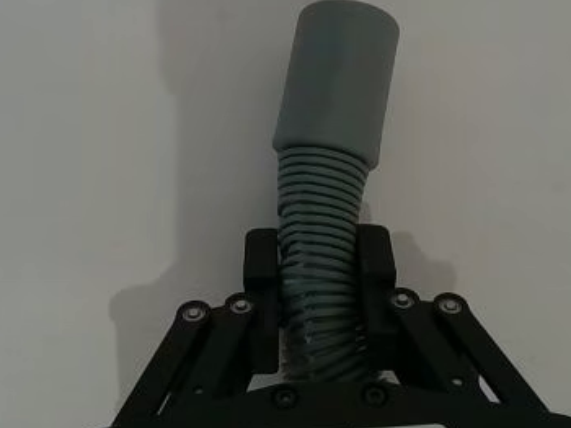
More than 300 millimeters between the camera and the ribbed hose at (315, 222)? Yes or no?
No.
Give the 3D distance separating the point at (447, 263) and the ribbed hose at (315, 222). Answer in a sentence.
From the point at (447, 263) to the ribbed hose at (315, 222) it is 49 millimeters.
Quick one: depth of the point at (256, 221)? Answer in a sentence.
Measured from the camera, the point at (256, 221) is 188 millimeters away.
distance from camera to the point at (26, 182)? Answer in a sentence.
The range from the camera to the point at (26, 182) is 186 millimeters.
